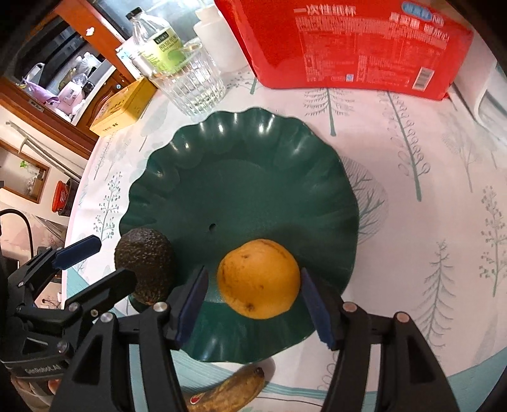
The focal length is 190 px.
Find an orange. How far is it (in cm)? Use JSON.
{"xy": [258, 279], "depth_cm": 10.5}
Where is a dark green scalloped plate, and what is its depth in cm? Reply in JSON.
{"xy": [247, 158], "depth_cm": 18.3}
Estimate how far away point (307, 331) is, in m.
0.113
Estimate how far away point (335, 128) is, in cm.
17.3
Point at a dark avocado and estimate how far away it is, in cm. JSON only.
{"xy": [146, 263], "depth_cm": 13.4}
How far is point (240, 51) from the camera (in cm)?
22.0
